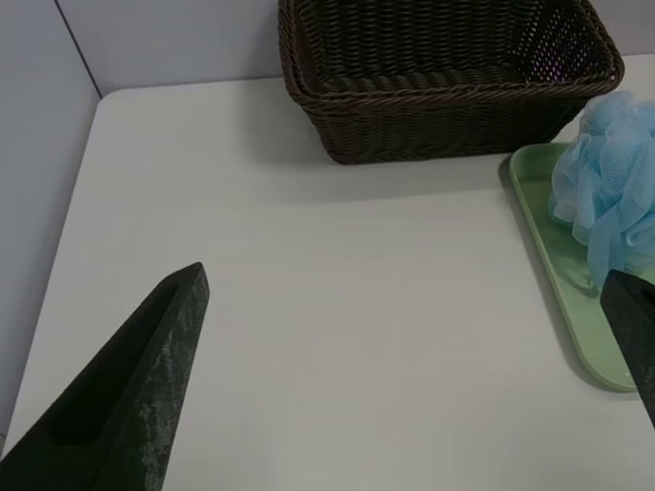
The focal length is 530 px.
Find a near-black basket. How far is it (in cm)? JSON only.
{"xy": [511, 68], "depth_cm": 59.2}
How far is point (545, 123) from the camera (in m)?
0.495
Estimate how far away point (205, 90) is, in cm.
59.8
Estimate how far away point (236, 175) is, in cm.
52.1
